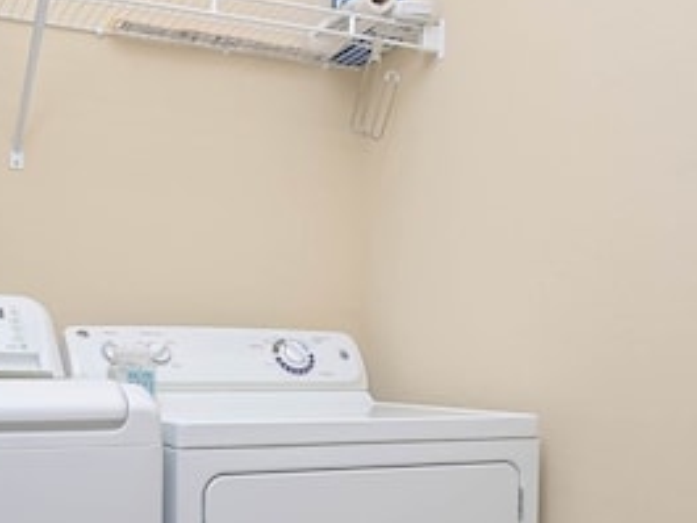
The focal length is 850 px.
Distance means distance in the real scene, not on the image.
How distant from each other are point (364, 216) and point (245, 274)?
0.36m

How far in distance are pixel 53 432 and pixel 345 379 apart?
901mm

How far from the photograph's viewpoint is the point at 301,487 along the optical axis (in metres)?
1.29

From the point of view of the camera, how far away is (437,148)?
193 cm

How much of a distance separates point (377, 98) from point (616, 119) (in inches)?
31.1

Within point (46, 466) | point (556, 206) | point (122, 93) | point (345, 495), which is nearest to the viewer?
point (46, 466)

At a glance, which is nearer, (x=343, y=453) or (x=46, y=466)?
(x=46, y=466)

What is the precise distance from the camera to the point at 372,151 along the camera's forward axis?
220 cm

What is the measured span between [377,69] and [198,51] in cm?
45

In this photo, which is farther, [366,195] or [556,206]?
[366,195]

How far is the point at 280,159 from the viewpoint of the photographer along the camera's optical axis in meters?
2.13

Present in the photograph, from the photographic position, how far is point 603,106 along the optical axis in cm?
152

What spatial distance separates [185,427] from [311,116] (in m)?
1.16

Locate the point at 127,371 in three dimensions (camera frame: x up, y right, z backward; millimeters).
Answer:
(-218, -438, -1618)

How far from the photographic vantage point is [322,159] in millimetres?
2186

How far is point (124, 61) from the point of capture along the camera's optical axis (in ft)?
6.35

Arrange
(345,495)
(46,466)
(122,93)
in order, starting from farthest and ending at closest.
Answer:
(122,93) > (345,495) > (46,466)

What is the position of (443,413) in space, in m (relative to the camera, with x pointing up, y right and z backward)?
(-0.28, 0.17, -1.59)

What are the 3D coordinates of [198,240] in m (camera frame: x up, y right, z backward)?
(0.05, -0.36, -1.99)

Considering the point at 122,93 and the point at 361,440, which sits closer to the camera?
the point at 361,440

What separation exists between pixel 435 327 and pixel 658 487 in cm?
63

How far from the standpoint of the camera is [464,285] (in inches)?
71.5

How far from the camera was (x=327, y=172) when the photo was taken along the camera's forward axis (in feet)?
7.18
